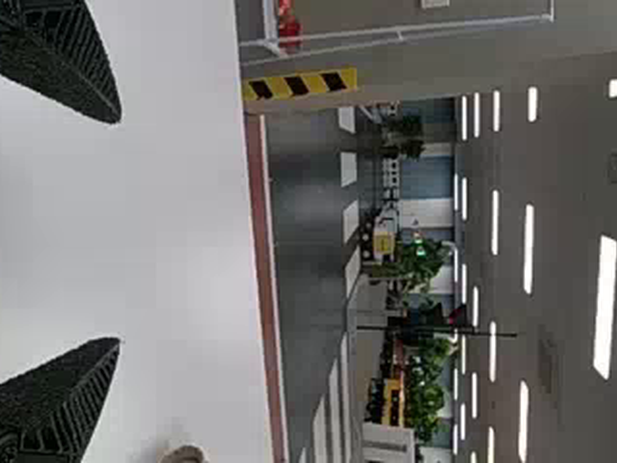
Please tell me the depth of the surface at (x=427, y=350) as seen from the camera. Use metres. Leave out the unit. 10.709
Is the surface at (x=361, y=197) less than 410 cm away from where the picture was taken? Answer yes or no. No.
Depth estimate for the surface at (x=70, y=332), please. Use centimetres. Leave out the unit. 28.6
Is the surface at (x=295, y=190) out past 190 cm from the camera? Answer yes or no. Yes.
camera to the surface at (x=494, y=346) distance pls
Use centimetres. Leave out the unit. 773.9
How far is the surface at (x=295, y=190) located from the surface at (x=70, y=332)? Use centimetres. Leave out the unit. 368.6
